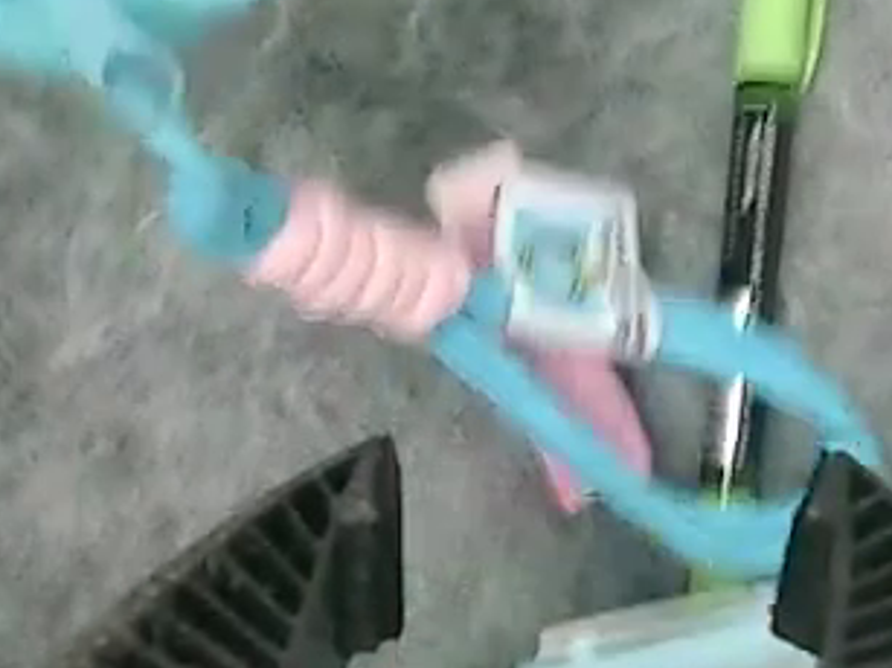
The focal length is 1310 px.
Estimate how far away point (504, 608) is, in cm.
21.7
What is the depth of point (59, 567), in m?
0.20
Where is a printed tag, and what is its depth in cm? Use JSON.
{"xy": [568, 257], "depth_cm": 20.7}
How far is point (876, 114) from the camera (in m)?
0.25
